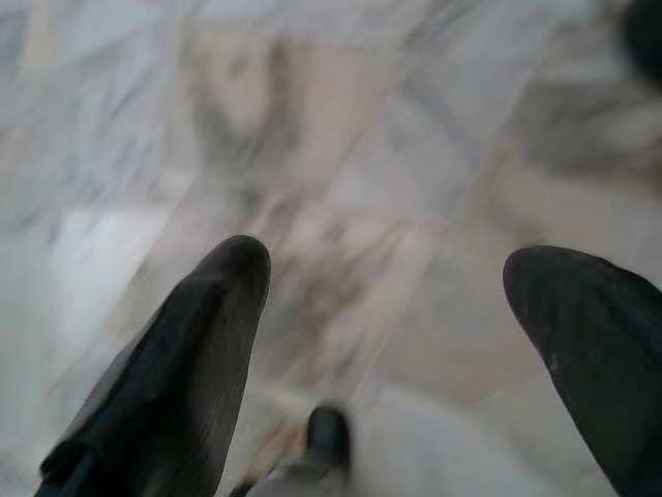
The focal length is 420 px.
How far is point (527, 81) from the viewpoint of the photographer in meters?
0.84

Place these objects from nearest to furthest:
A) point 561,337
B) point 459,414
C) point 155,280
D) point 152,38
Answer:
point 561,337, point 459,414, point 155,280, point 152,38

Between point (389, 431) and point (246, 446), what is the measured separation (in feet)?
0.71

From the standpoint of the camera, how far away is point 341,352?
65.1cm

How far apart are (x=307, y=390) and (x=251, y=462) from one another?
0.13 m

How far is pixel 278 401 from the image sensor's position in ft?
2.10

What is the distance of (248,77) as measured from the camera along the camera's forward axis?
824 mm

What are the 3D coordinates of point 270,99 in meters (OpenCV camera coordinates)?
(-0.124, -0.283, 0.811)

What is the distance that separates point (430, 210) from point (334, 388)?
33.2 centimetres

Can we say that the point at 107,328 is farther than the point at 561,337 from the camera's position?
Yes

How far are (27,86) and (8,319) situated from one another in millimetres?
474

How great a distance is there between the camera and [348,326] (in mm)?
660

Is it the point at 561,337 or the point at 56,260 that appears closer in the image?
the point at 561,337

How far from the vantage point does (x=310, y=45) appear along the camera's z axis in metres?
0.84

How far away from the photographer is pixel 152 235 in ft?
2.48

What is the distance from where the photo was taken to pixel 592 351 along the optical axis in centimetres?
7.1

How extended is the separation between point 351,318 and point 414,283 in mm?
116

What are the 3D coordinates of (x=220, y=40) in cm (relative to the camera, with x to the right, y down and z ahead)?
(-23.1, -41.8, 84.7)

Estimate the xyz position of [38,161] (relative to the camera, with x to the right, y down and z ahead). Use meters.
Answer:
(-0.586, -0.169, 0.823)

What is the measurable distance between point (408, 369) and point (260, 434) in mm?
244

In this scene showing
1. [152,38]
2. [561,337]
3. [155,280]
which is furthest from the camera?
[152,38]

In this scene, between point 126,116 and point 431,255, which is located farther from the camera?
point 126,116

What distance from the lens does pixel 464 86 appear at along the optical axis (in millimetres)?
826
